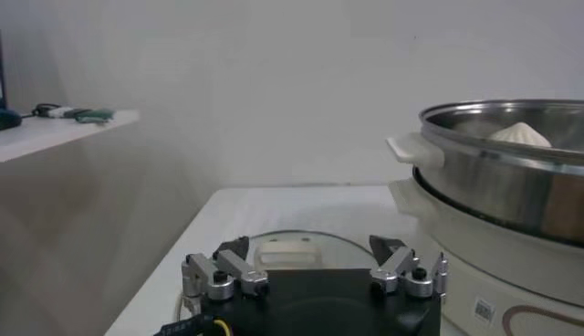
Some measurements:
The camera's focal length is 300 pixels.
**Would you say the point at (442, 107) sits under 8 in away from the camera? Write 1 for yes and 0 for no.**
0

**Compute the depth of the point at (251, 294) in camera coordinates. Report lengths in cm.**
15.8 cm

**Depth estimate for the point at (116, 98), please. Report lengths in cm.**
68.9 cm

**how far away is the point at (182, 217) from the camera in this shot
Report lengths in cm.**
78.6 cm

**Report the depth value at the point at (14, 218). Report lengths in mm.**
819 mm

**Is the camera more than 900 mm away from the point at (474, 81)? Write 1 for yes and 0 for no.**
0

